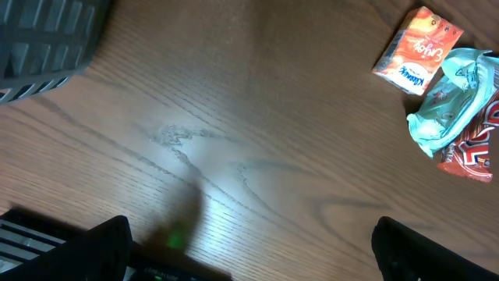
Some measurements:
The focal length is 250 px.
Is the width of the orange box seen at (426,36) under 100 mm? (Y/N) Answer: Y
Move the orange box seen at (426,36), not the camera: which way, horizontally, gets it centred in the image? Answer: Left
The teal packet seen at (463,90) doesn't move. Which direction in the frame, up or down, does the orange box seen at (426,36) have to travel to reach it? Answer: Down
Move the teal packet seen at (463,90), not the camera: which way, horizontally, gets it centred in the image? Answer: Left
